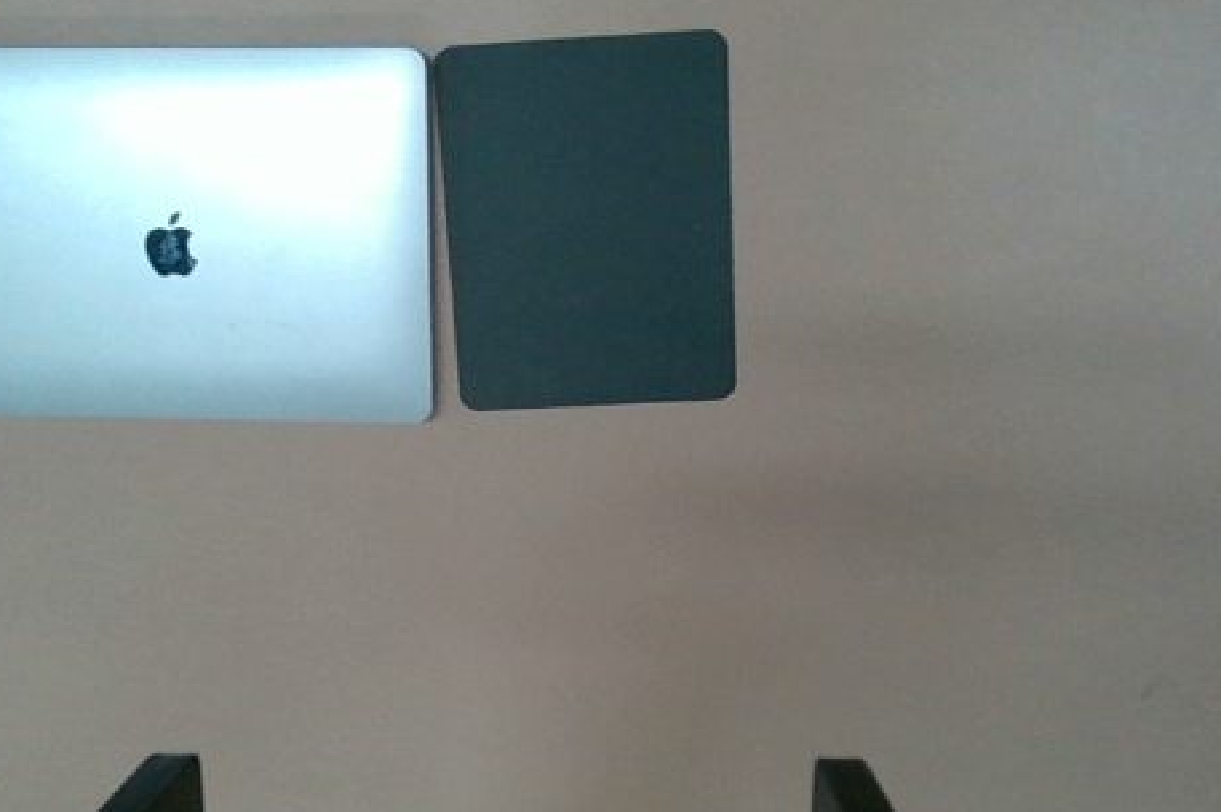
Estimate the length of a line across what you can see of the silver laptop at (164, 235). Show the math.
Physical span ≈ 21.0 cm
Edge pixels: (164, 49), (164, 415)
Span in pixels = 415 − 49 = 366 px
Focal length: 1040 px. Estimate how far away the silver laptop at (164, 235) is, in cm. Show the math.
Depth = focal length × physical span / span in pixels = 1040 × 21.0 / 366 = 59.7 cm
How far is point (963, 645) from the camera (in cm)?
64.4
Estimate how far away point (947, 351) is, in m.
0.605
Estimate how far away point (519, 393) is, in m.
0.617
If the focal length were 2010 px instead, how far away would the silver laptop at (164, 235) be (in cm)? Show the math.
Depth = focal length × physical span / span in pixels = 2010 × 21.0 / 366 = 115.3 cm
